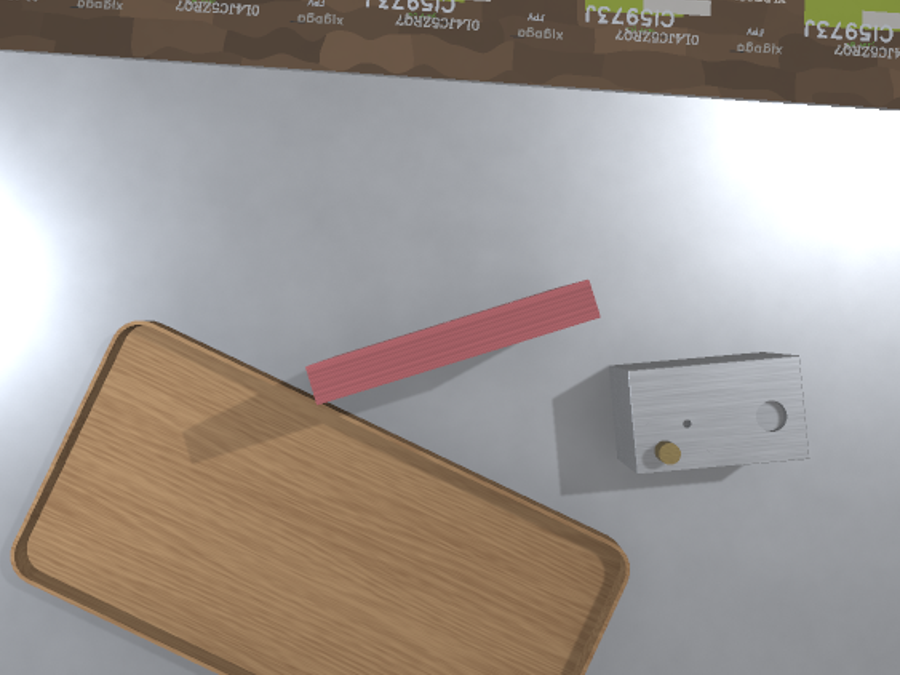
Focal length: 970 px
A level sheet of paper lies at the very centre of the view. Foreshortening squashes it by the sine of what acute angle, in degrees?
89
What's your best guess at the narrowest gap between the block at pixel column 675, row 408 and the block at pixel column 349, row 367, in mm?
45
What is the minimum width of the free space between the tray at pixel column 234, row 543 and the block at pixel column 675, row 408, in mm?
50
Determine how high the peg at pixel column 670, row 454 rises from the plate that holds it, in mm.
13
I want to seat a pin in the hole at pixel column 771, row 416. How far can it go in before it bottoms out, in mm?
6
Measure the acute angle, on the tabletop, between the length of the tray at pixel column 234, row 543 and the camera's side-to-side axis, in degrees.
25
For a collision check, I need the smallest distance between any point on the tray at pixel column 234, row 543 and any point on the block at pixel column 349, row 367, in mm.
14
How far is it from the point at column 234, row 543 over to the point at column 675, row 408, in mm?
309
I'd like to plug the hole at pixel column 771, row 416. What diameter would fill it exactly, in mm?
19
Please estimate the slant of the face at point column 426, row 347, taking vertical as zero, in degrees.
90
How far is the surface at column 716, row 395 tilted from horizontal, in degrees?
0
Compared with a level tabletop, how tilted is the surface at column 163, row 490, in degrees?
0
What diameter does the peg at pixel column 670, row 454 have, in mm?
13
